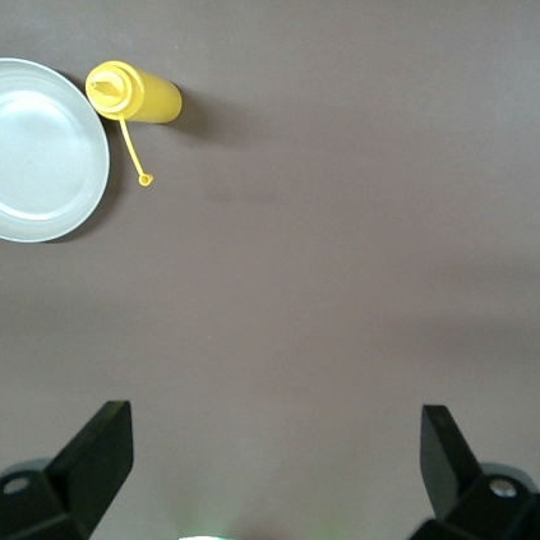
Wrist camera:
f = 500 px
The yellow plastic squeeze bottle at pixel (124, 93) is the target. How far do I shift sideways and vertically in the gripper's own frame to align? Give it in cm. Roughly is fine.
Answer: 14 centimeters to the left, then 15 centimeters up
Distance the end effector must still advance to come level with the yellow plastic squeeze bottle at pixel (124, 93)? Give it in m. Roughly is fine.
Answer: 0.26 meters
